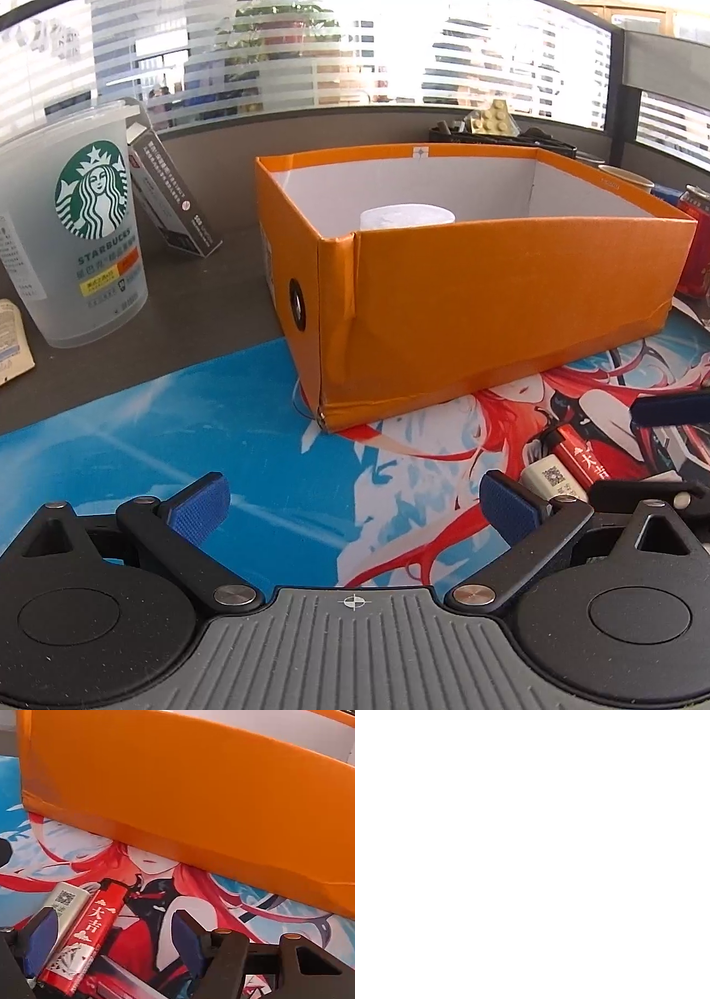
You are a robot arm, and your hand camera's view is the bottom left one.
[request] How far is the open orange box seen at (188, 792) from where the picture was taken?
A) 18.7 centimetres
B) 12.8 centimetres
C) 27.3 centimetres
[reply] A
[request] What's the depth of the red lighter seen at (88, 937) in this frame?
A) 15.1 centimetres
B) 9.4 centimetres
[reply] A
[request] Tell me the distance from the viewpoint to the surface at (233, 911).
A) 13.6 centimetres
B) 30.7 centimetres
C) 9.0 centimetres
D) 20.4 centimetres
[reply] D
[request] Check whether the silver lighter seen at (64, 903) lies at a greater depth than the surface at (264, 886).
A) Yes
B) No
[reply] B
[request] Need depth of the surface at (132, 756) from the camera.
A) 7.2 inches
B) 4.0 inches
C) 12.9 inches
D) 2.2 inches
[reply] A
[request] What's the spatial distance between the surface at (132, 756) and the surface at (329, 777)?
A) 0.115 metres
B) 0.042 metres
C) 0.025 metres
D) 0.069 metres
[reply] A
